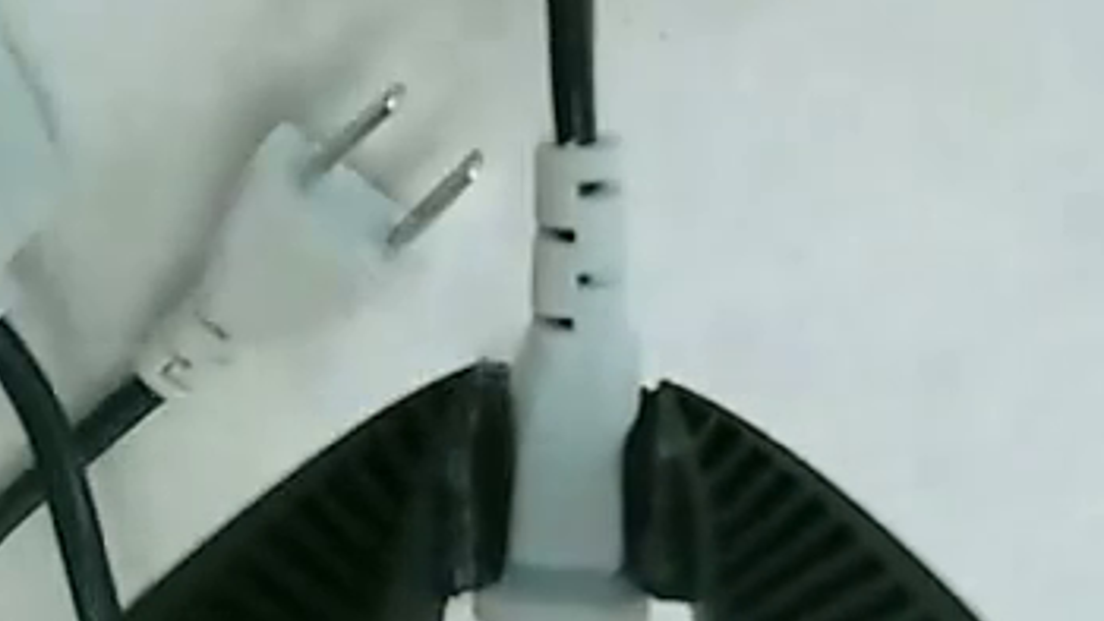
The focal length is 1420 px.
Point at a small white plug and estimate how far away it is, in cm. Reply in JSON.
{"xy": [310, 234], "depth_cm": 17.1}
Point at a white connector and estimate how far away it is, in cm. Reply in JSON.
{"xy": [563, 597], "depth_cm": 12.7}
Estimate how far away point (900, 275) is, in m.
0.173
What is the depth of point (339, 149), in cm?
16.6
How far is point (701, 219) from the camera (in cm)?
17.0
